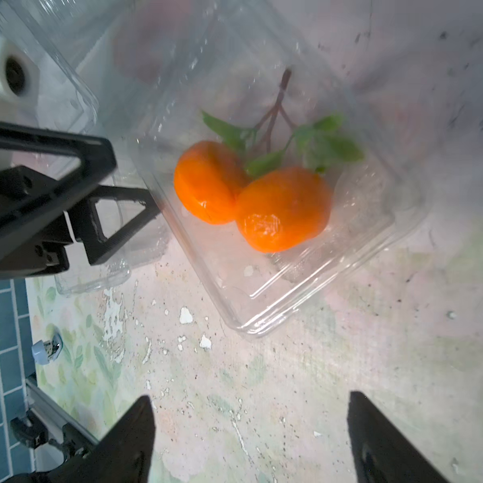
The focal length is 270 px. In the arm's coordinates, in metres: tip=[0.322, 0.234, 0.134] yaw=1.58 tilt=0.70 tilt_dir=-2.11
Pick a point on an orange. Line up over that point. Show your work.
Orange: pixel (284, 203)
Going straight down, the gripper lands at: (347, 308)
Offset right in the picture ≈ -0.020 m
Offset up in the picture ≈ 0.067 m
Picture right, in the arm's axes = (cos(yaw), sin(yaw)) = (cos(1.58), sin(1.58)) = (-0.009, 1.000)
Picture up, in the arm's axes = (-sin(yaw), cos(yaw)) = (-1.000, -0.009)
Move = offset right × picture right + offset up × picture up = -0.020 × (-0.009, 1.000) + 0.067 × (-1.000, -0.009) = (-0.067, -0.021) m
New position = tip + move = (0.322, 0.234) + (-0.067, -0.021) = (0.255, 0.213) m
Length of the move = √((-0.067)² + (-0.021)²) = 0.070 m
Already lined up (within 0.02 m)? 0.070 ≥ 0.02, so no
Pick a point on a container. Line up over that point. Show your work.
Container: pixel (241, 47)
Going straight down, the gripper lands at: (347, 308)
Offset right in the picture ≈ -0.091 m
Offset up in the picture ≈ 0.187 m
Picture right, in the arm's axes = (cos(yaw), sin(yaw)) = (cos(1.58), sin(1.58)) = (-0.009, 1.000)
Picture up, in the arm's axes = (-sin(yaw), cos(yaw)) = (-1.000, -0.009)
Move = offset right × picture right + offset up × picture up = -0.091 × (-0.009, 1.000) + 0.187 × (-1.000, -0.009) = (-0.186, -0.093) m
New position = tip + move = (0.322, 0.234) + (-0.186, -0.093) = (0.136, 0.141) m
Length of the move = √((-0.186)² + (-0.093)²) = 0.208 m
Already lined up (within 0.02 m)? 0.208 ≥ 0.02, so no
